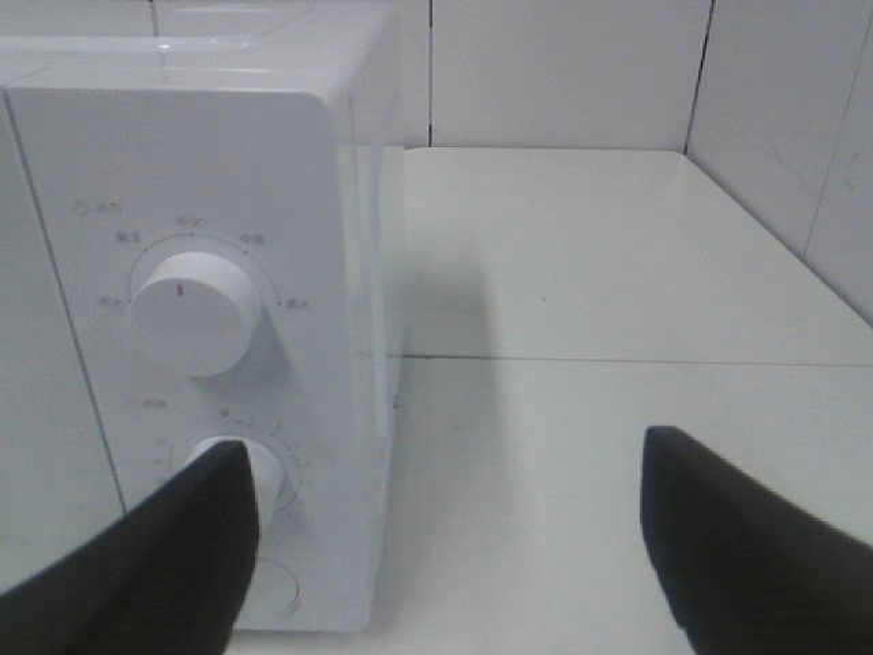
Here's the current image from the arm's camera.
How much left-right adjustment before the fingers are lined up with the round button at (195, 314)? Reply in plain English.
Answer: 71 millimetres left, roughly.
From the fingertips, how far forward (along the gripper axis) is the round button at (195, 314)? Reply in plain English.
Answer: 92 millimetres or so.
